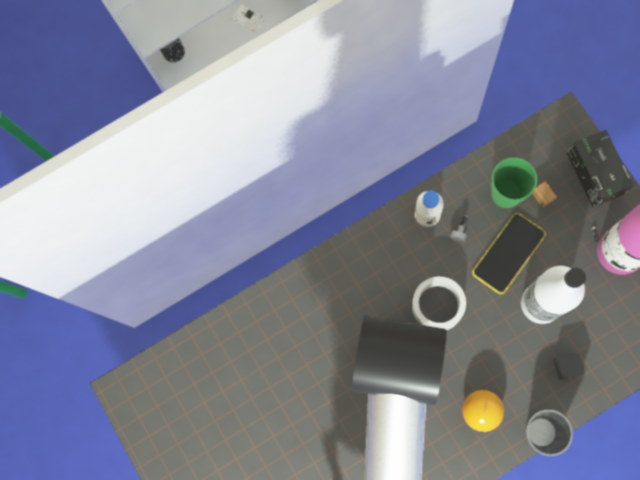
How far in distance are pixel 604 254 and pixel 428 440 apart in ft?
1.540

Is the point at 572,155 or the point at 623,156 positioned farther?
the point at 623,156

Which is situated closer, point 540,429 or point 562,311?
point 562,311

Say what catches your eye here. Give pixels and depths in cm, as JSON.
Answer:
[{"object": "box", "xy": [599, 168], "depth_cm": 161.1}, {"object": "bottle", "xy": [428, 208], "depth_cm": 158.2}]

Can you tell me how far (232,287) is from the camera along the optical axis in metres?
2.413

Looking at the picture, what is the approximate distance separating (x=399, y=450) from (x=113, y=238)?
800 millimetres

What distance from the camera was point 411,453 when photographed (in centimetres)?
116.7

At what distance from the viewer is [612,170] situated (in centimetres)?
160.8

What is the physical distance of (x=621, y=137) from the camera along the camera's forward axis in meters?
2.422

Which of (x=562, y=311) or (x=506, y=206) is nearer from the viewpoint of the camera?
(x=562, y=311)

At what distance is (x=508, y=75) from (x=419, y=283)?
41.20 inches

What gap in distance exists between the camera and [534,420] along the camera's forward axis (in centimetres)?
159.1

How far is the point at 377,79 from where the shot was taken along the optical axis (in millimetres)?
1732

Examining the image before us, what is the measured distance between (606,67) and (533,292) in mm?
1205

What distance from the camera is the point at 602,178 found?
160.7 centimetres

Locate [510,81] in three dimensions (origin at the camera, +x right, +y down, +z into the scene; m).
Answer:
(0.540, -0.449, 2.478)

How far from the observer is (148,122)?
1348mm

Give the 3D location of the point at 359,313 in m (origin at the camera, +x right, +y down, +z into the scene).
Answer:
(0.075, 0.139, 1.658)
